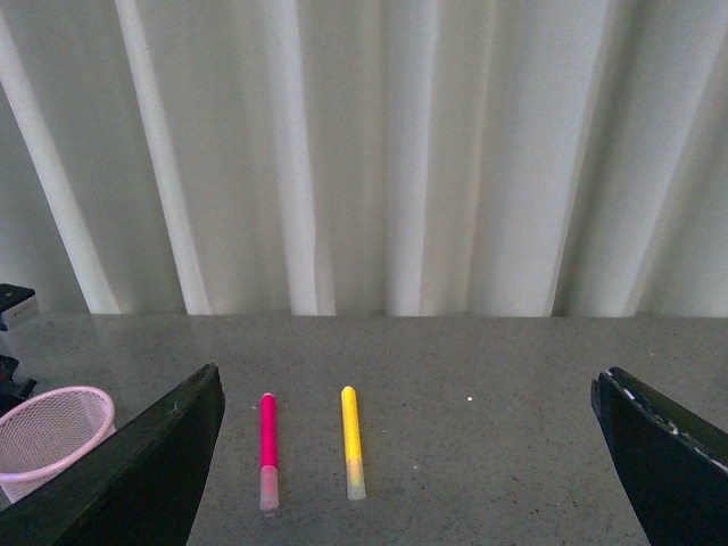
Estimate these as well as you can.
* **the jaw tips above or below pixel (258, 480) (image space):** above
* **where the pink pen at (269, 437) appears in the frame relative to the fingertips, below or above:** below
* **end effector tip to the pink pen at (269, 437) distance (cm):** 38.5
